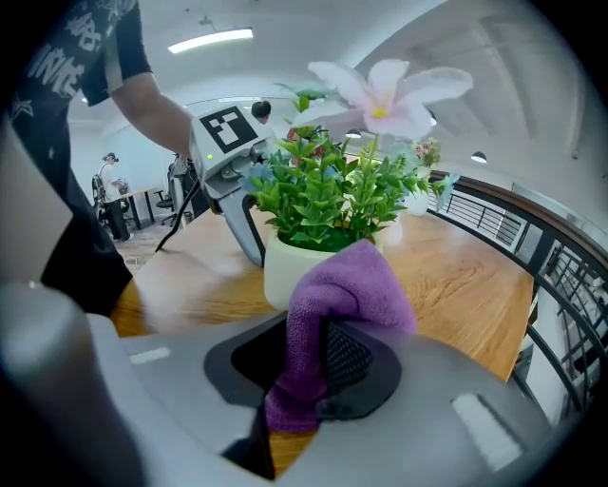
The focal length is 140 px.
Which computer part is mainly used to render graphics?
The GPU
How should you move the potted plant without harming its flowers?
Hold it by the pot
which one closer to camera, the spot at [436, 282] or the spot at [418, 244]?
The spot at [436, 282]
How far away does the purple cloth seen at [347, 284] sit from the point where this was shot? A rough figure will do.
8 cm
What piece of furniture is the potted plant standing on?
A wooden table
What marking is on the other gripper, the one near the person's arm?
A black and white square marker
